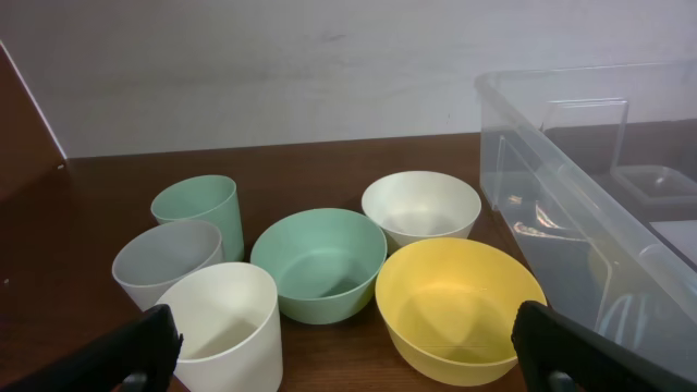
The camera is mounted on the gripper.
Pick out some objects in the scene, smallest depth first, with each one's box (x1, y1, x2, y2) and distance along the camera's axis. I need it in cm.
white cup: [158, 262, 282, 392]; 26.1 cm
white cup: [112, 221, 224, 310]; 29.0 cm
yellow bowl: [376, 238, 546, 387]; 30.0 cm
green cup: [250, 208, 387, 324]; 35.5 cm
green cup: [150, 175, 244, 261]; 36.6 cm
white cup: [362, 171, 481, 254]; 41.8 cm

